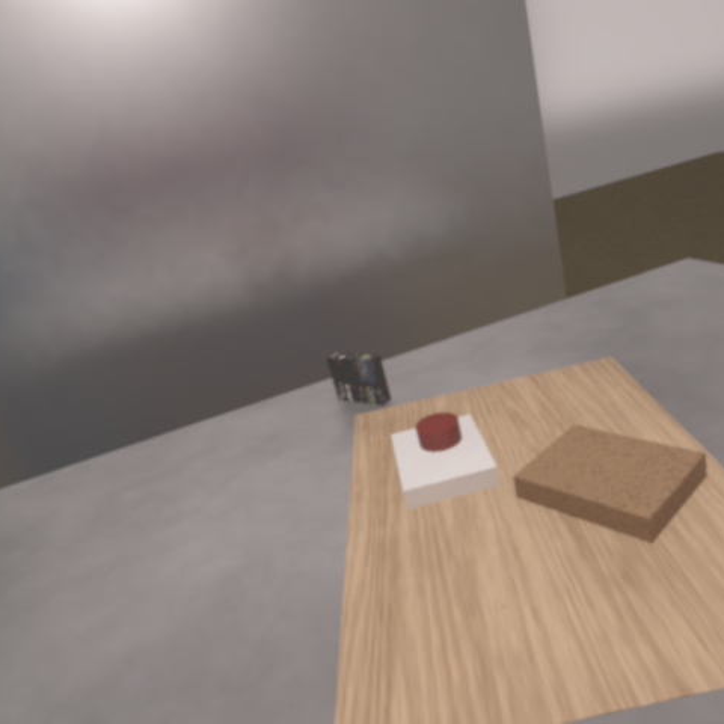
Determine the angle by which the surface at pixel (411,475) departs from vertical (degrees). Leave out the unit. 90
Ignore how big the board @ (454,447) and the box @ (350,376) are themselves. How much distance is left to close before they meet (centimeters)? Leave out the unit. 8.0
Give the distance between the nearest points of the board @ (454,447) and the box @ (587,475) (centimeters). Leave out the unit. 1.7
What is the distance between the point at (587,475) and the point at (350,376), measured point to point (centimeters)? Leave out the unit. 24.0
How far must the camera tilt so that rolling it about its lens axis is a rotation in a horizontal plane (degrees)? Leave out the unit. 70
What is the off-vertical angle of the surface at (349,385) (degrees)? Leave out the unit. 0
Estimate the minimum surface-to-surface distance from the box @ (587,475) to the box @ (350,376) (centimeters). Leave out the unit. 17.4
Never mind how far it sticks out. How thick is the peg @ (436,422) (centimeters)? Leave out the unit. 2.8
